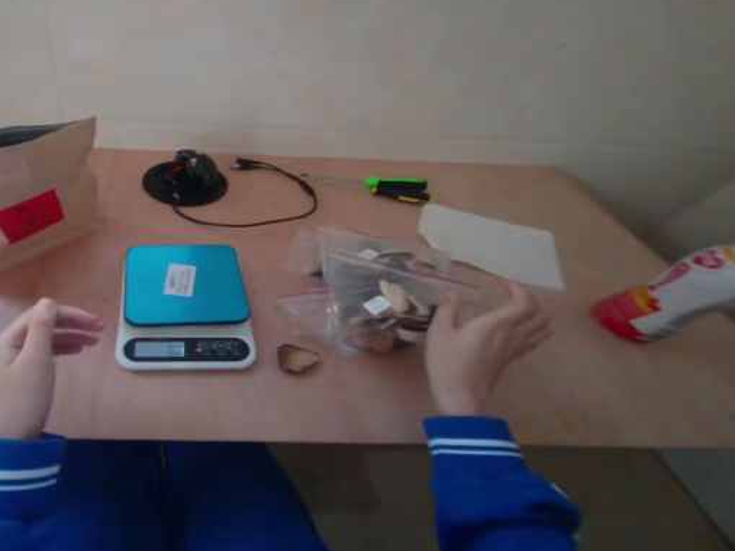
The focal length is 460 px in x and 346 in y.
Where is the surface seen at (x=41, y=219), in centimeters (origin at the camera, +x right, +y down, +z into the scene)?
(-31.3, -6.2, 38.6)

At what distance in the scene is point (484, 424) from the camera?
0.451 meters

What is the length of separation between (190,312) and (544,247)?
1.648ft

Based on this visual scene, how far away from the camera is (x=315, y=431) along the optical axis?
0.472 m

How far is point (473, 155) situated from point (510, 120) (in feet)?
0.279

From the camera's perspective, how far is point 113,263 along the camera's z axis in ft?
1.596

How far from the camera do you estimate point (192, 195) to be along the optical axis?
59.9cm

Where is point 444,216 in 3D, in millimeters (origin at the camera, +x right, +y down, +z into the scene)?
(101, -114, 736)

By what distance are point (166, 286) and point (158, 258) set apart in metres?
0.046

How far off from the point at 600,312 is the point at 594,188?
1.439 feet

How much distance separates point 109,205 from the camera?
54.9cm

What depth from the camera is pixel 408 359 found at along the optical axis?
54.9 centimetres

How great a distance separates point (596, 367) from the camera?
63.0 cm

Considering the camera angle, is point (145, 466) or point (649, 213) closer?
point (145, 466)

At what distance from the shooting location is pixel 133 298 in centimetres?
44.8

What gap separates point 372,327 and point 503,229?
0.342 m

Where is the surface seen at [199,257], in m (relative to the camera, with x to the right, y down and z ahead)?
(-0.182, -0.020, 0.503)

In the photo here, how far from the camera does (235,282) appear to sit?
50.4 centimetres

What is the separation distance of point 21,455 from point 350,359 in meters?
0.317
